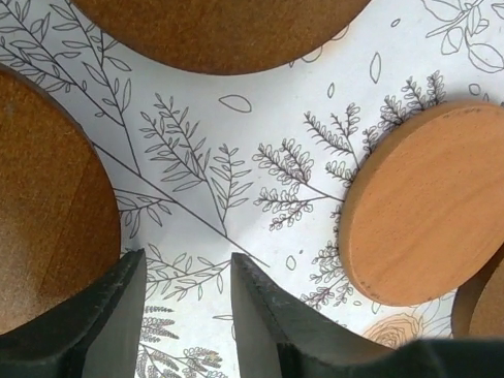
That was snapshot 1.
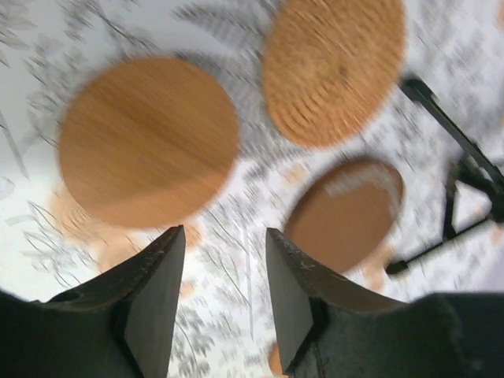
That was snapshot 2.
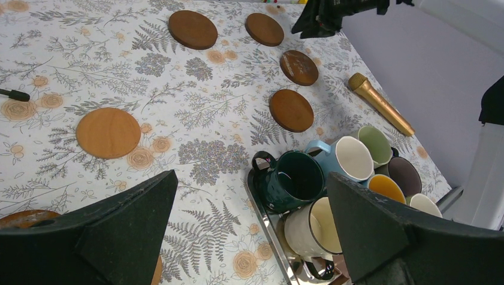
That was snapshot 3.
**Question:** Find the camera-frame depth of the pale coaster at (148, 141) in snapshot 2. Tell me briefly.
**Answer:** I'd estimate 6.2 in.

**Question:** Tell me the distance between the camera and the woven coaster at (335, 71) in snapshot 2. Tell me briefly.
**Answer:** 7.6 in, roughly.

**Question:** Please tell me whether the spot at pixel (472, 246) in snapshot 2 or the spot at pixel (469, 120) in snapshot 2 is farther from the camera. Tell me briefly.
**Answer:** The spot at pixel (472, 246) in snapshot 2 is further.

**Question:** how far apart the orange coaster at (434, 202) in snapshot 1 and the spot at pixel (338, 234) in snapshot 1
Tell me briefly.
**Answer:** That's roughly 1.6 in.

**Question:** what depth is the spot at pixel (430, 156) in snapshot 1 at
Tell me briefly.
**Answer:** It's 6.8 in away.

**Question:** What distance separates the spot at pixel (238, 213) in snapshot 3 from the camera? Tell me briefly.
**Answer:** Somewhere near 17.1 in.

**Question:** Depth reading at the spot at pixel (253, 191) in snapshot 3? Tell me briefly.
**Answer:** Around 17.8 in.

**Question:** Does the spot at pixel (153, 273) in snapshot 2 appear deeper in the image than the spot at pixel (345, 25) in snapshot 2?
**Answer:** No.

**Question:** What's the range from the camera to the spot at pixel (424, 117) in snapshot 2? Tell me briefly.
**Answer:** That's 10.2 in.

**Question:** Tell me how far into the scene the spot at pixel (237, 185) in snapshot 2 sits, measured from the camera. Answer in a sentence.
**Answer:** The spot at pixel (237, 185) in snapshot 2 sits about 8.1 in away.

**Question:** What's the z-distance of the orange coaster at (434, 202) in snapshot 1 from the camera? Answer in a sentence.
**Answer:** The camera is 7.3 in from the orange coaster at (434, 202) in snapshot 1.

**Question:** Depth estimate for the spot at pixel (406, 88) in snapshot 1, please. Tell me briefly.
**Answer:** About 6.5 in from the camera.

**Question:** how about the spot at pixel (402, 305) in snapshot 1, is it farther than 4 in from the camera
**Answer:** Yes.

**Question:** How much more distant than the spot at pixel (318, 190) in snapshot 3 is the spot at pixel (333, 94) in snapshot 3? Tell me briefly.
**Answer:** The gap is 10.2 in.

